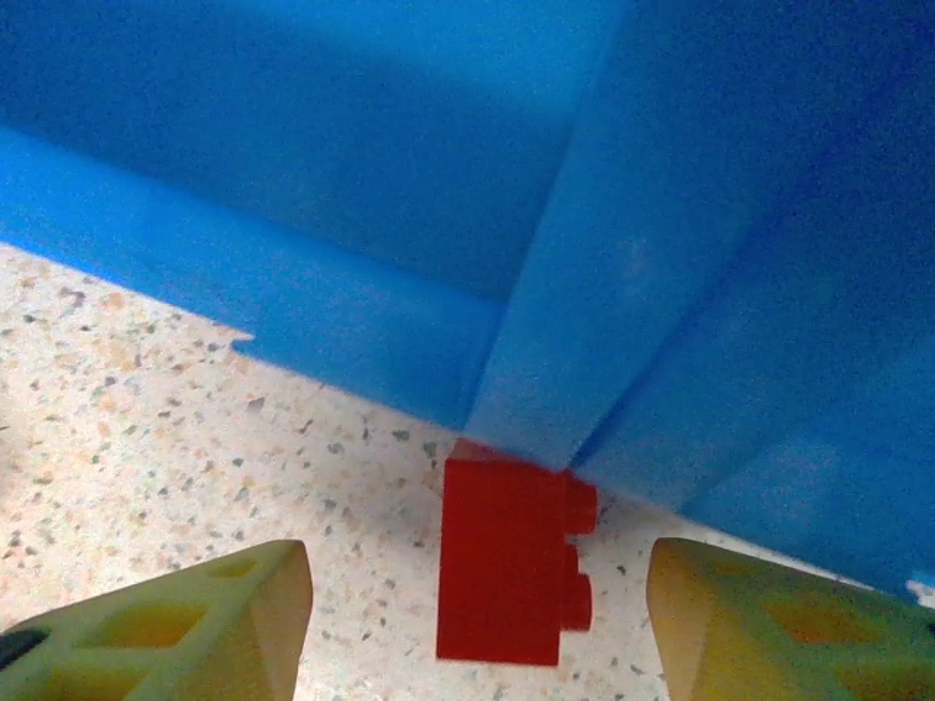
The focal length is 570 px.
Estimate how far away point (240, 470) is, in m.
0.122
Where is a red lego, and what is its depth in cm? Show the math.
Position in the image: (504, 564)
Edge pixels: (442, 550), (578, 558)
Size in the image = sqrt((578 - 442)^2 + (558 - 550)^2) = 136 px
True size: about 2.3 cm
Depth = focal length * true size / size in the image = 570 * 2.3 / 136 = 9.6 cm
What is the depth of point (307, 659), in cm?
12.1
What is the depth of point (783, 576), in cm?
7.4
